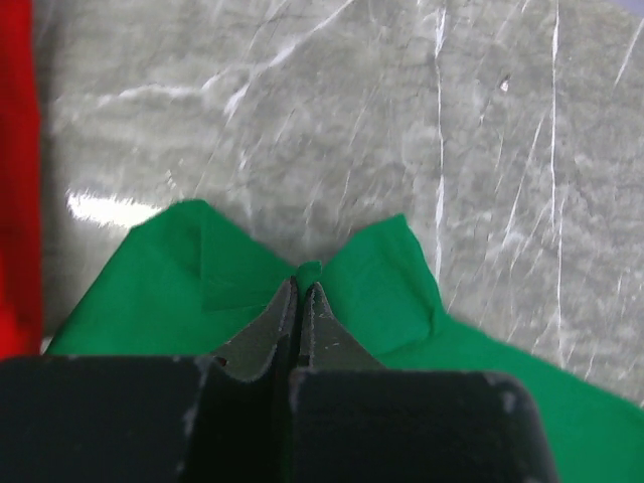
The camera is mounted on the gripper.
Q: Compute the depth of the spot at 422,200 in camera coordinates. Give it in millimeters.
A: 256 millimeters
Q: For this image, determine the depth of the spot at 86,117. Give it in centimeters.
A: 19.6 centimeters
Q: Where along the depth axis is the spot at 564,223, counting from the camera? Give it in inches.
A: 11.6 inches
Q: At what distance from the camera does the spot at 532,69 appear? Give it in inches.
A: 11.1 inches
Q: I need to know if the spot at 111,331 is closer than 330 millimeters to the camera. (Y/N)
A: Y
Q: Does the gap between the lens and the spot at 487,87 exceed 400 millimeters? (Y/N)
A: N
